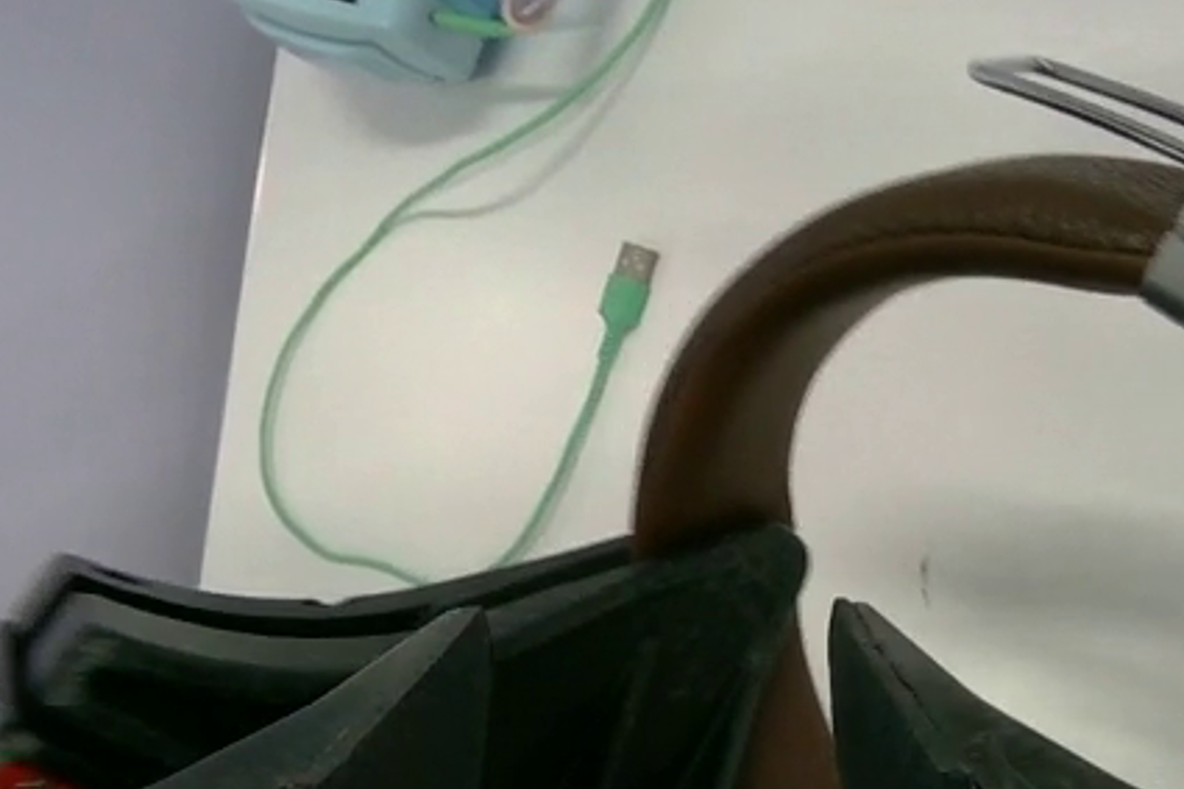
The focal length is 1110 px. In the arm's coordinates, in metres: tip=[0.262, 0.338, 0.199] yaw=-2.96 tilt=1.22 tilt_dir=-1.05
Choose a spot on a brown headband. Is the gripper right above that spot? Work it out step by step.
Brown headband: at (1085, 224)
Going straight down, the gripper lands at: (1137, 672)
Error right in the picture: about 0.064 m (measured parallel to the ground, though from here the point appears left of the landing spot)
Error up in the picture: about 0.038 m
Picture right, in the arm's axes = (cos(yaw), sin(yaw)) = (cos(-2.96), sin(-2.96)) = (-0.984, -0.181)
Picture up, in the arm's axes = (-sin(yaw), cos(yaw)) = (0.181, -0.984)
Move = error right * picture right + error up * picture up = 0.064 * (-0.984, -0.181) + 0.038 * (0.181, -0.984) = (-0.056, -0.049) m
New position = tip + move = (0.262, 0.338) + (-0.056, -0.049) = (0.206, 0.289) m
Length of the move = sqrt((-0.056)^2 + (-0.049)^2) = 0.074 m
Lined up (within 0.02 m)? 0.074 >= 0.02, so no
